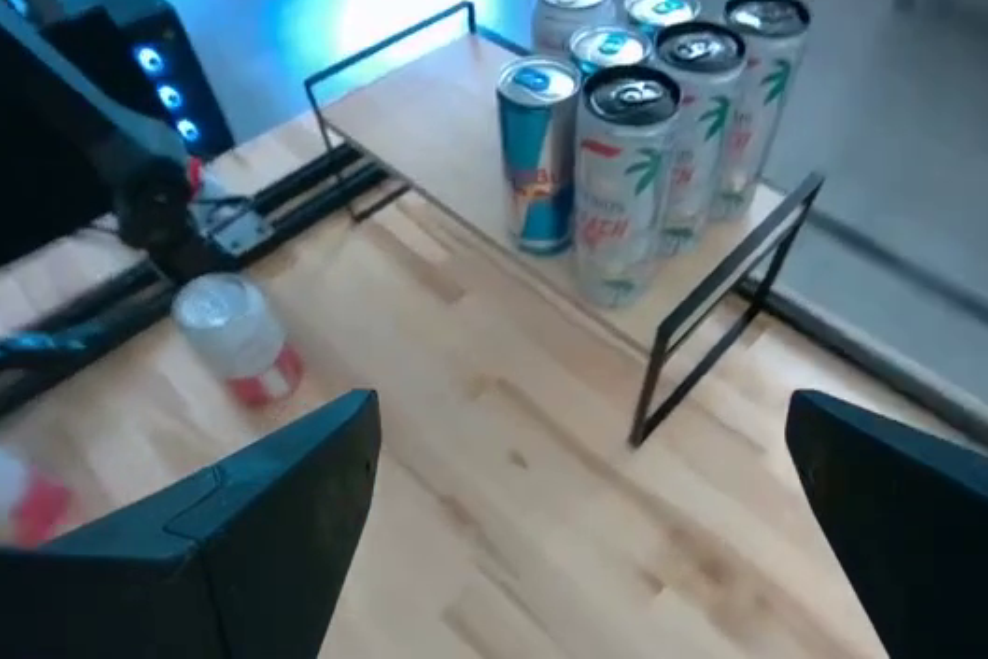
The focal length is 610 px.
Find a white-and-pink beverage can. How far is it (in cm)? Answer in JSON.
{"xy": [236, 335], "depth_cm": 47.2}
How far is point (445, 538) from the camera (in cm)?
48.7
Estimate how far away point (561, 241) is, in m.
0.454
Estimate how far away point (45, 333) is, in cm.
58.5
